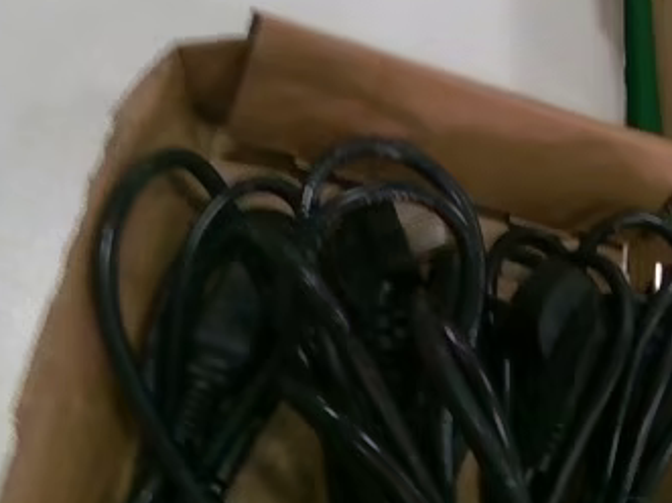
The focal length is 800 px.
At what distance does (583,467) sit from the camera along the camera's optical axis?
0.828 ft

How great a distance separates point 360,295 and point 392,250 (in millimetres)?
19

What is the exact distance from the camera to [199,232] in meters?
0.27

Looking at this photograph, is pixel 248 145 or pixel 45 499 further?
pixel 248 145

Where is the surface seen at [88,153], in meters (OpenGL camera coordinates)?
(-0.087, 0.036, -0.296)

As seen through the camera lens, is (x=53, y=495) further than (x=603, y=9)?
No

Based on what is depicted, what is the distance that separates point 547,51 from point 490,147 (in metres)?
0.10

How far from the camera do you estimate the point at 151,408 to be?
25.0 cm

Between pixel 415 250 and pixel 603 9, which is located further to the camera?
pixel 603 9

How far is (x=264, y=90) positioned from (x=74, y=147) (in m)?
0.07

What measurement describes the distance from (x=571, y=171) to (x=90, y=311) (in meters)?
0.18

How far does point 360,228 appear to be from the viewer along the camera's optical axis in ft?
0.93

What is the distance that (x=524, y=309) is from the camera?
0.859ft

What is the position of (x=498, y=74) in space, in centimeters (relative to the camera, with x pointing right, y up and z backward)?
(7.2, 7.9, -34.5)

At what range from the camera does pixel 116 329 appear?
0.25 metres

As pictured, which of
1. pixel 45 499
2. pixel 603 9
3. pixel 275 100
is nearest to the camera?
pixel 45 499

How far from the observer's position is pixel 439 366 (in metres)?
0.23

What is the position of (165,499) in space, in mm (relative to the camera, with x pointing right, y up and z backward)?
(-50, -74, -250)

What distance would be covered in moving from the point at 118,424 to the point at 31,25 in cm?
15.2

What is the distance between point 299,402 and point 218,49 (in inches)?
4.54

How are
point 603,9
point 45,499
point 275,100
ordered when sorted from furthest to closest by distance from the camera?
point 603,9, point 275,100, point 45,499

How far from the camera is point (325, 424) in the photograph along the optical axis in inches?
9.38

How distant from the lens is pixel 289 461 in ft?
0.90
